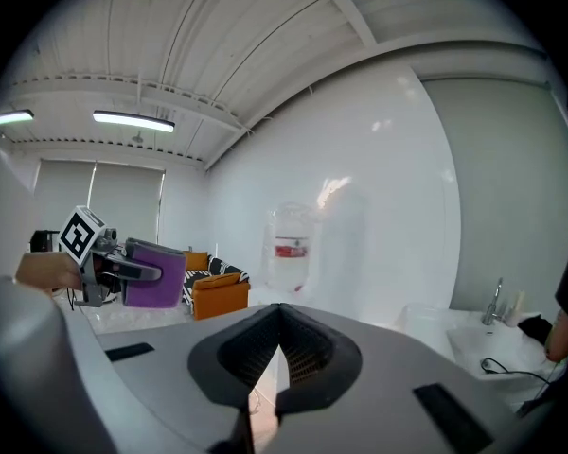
Operator: If I'm looking through this camera, how far away is the cloth located at (170,285)? A rough figure will do.
Robot: 22 centimeters
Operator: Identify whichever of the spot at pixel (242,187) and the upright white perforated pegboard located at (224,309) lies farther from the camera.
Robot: No upright white perforated pegboard in view
